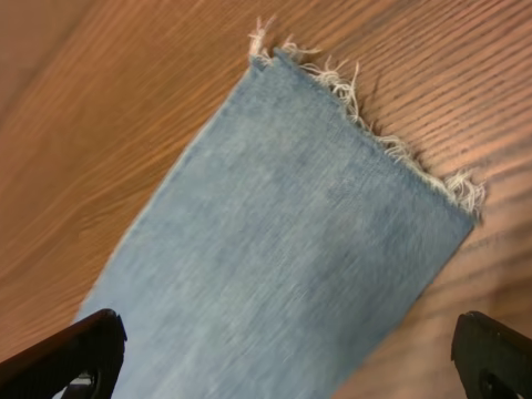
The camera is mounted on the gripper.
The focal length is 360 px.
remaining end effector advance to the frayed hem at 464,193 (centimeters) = 6
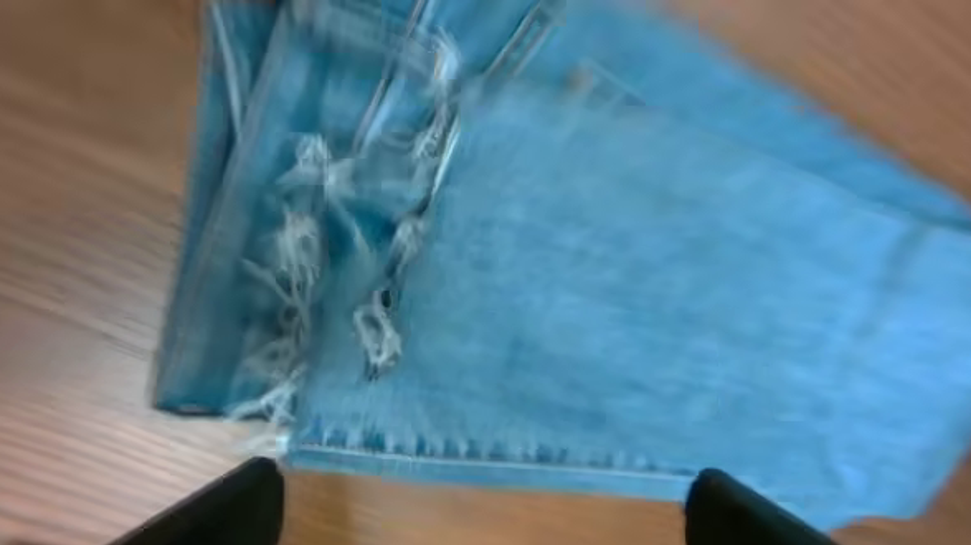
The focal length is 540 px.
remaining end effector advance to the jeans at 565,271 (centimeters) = 15
